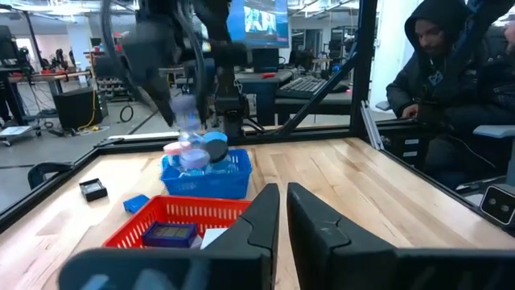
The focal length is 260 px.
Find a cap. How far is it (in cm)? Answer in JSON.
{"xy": [217, 148], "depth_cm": 42.2}
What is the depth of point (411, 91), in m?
1.373
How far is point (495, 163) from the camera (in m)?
1.141
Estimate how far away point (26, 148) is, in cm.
322.6
